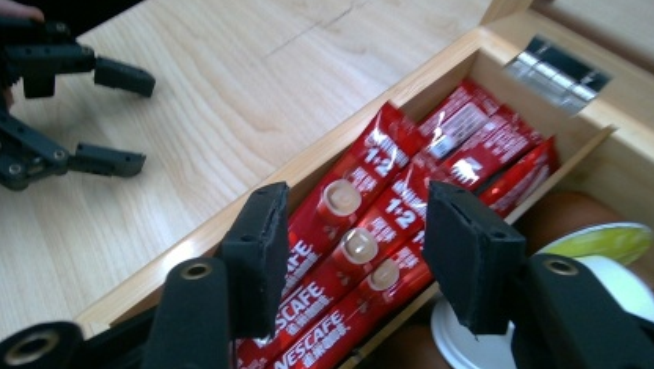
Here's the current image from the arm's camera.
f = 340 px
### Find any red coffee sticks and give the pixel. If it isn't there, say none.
<367, 247>

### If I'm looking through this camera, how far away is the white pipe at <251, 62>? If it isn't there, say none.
none

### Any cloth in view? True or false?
False

